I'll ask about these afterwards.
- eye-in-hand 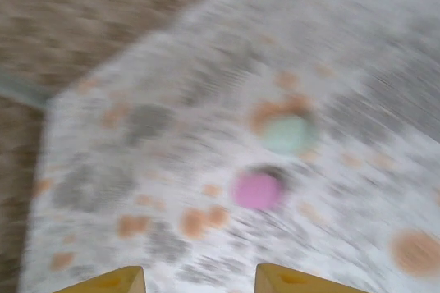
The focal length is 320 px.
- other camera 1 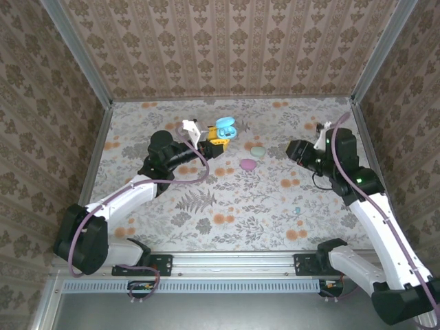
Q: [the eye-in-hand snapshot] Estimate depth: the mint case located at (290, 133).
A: 0.362 m
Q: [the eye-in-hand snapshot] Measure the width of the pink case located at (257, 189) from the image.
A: 0.043 m
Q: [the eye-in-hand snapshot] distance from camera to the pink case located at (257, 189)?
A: 0.367 m
